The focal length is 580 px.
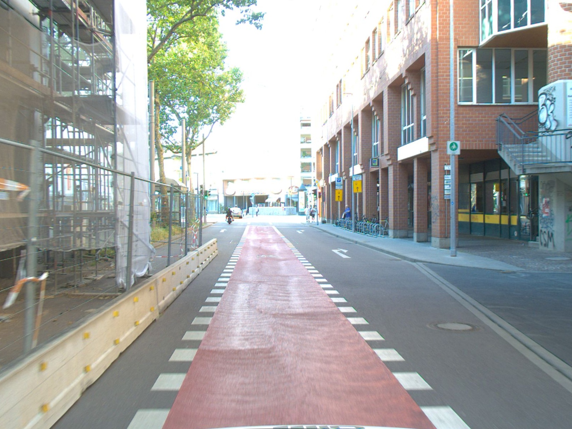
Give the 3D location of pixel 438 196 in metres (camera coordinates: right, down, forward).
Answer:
(5.91, -0.66, 22.38)

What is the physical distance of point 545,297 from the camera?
10.3 metres

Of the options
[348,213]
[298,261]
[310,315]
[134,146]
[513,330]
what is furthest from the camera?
[348,213]

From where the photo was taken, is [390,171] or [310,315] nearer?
[310,315]

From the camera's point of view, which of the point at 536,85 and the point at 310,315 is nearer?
the point at 310,315

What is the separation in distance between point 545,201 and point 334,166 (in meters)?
35.2

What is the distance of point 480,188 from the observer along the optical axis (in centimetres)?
3020

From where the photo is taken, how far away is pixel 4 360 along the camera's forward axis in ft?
20.0

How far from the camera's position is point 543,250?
18219mm

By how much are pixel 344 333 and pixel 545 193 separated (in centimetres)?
1450

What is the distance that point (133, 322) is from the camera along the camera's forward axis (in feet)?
21.8

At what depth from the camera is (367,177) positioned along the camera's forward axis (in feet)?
122

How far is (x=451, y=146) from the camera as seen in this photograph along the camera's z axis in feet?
60.9

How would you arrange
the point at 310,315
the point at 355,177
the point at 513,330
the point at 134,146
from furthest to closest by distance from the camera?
1. the point at 355,177
2. the point at 134,146
3. the point at 310,315
4. the point at 513,330

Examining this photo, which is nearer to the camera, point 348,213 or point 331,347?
point 331,347

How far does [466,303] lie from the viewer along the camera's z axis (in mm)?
9813

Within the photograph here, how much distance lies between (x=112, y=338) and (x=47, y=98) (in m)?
5.88

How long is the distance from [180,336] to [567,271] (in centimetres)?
1081

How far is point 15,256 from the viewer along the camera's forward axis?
33.6 feet

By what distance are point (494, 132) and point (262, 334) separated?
17.6 metres

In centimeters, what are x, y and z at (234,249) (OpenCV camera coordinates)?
(-201, 129, 2247)

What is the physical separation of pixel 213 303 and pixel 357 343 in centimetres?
357

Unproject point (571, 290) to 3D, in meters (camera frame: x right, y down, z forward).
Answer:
(5.56, 1.42, 11.24)
